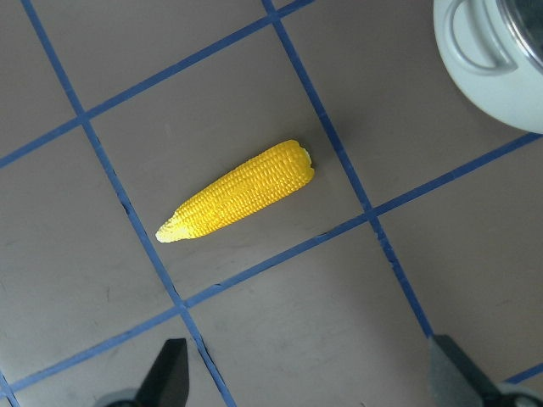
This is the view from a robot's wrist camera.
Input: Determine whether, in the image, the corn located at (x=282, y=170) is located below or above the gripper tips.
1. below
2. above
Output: 2
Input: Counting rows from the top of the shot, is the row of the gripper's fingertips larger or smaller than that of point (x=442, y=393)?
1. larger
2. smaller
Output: 2
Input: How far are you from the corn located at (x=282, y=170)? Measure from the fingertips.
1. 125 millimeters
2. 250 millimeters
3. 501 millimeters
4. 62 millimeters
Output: 2
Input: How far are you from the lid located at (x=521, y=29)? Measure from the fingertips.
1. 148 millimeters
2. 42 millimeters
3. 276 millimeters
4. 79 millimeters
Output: 3
